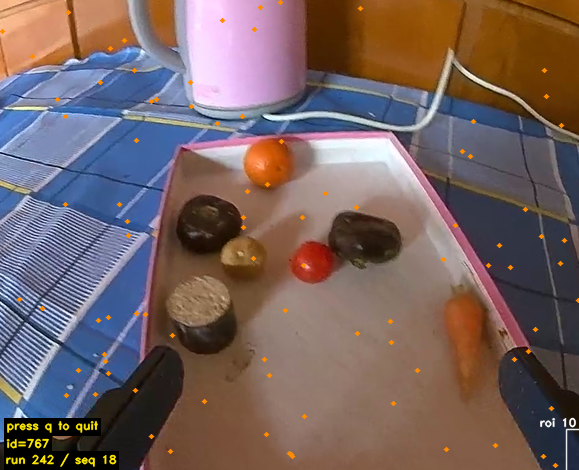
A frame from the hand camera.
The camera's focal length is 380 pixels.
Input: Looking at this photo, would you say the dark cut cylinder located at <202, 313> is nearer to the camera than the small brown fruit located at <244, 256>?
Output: yep
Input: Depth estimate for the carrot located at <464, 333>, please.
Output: 187 mm
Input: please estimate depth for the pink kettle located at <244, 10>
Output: 328 mm
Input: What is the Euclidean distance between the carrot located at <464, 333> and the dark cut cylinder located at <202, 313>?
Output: 140 mm
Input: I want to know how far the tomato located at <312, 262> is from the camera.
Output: 221 mm
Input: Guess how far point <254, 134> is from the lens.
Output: 373 mm
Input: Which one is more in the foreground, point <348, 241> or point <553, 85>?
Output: point <348, 241>
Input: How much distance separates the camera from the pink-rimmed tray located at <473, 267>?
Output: 208 mm
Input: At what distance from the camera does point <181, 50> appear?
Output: 371 mm
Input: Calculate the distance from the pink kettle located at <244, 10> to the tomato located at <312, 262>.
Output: 268 mm
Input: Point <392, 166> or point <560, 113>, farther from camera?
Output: point <560, 113>
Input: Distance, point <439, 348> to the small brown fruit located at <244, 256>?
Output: 124 mm
